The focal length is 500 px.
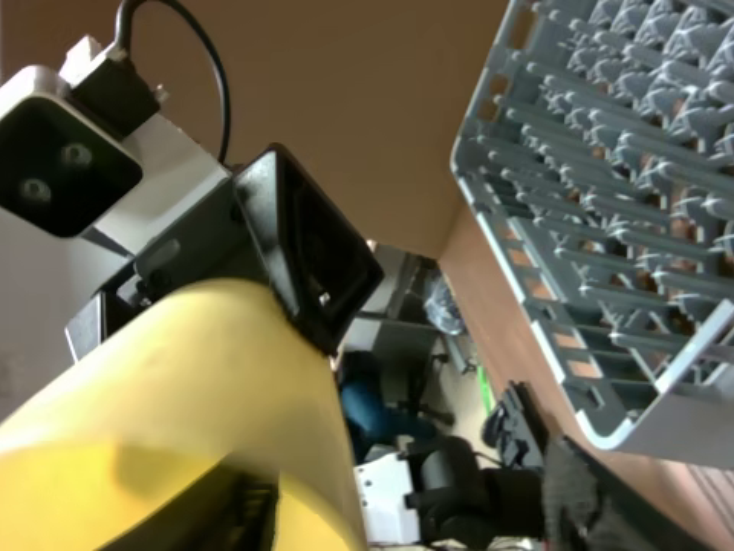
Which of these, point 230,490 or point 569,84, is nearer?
point 230,490

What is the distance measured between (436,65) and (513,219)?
1.046ft

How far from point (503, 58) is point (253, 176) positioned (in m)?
0.51

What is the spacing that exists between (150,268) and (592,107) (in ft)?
1.49

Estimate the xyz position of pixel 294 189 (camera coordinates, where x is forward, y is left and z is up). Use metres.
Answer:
(0.172, 0.024, 0.029)

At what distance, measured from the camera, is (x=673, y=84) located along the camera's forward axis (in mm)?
411

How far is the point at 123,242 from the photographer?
25.5cm

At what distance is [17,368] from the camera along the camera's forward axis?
2.35 meters

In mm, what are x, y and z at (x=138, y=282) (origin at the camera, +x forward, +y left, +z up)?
(206, 90, -3)

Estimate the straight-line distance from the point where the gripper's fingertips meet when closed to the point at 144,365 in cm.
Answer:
5.4

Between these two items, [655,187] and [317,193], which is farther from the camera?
[655,187]

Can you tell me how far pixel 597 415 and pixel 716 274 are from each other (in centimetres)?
14.1

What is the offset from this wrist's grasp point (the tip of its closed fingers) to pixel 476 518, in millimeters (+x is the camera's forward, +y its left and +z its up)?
(308, -82, -166)

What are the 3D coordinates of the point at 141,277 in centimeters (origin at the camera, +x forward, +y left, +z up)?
(19.7, 8.5, -0.1)

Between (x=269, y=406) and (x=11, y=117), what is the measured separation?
0.431 feet

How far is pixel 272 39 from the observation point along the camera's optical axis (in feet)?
2.31

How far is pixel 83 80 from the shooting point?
0.17m

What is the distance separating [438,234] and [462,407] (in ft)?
4.17

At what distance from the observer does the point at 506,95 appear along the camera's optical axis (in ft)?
1.97

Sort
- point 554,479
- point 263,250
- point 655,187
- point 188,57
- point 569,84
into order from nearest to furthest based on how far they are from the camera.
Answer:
point 554,479, point 263,250, point 655,187, point 569,84, point 188,57

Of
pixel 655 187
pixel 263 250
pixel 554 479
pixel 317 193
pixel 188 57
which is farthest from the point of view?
pixel 188 57

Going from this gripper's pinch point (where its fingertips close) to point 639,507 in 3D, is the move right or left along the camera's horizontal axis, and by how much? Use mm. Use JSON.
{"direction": "right", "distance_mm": 27}

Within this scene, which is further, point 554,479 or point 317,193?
point 317,193

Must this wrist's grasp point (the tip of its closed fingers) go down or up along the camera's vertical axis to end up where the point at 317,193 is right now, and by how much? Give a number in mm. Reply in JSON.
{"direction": "up", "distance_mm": 64}

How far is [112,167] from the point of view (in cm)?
18.1

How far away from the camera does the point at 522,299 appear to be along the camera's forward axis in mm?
441

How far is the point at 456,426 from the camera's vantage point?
6.585ft
